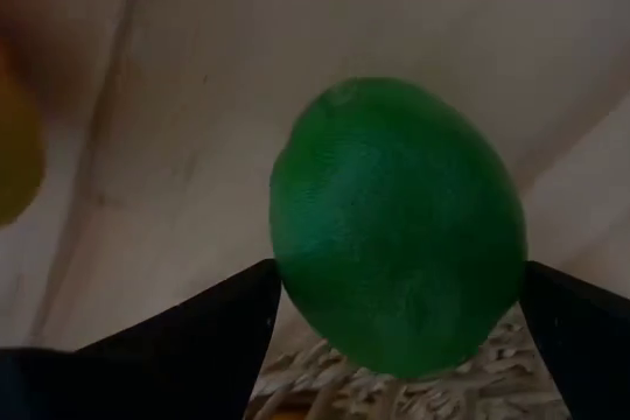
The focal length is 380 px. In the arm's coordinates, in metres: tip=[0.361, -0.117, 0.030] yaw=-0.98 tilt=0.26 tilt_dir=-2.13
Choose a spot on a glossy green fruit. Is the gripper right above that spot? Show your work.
Glossy green fruit: at (394, 238)
Going straight down, the gripper lands at: (403, 279)
Gap right in the picture ≈ -0.005 m
Gap up in the picture ≈ 0.023 m
Picture right, in the arm's axes = (cos(yaw), sin(yaw)) = (cos(-0.98), sin(-0.98)) = (0.557, -0.830)
Picture up, in the arm's axes = (-sin(yaw), cos(yaw)) = (0.830, 0.557)
Move = gap right * picture right + gap up * picture up = -0.005 * (0.557, -0.830) + 0.023 * (0.830, 0.557) = (0.016, 0.017) m
Target = tip + move = (0.361, -0.117) + (0.016, 0.017) = (0.377, -0.100) m
Length of the move = sqrt(0.016^2 + 0.017^2) = 0.023 m
Lined up (within 0.02 m)? 0.023 >= 0.02, so no
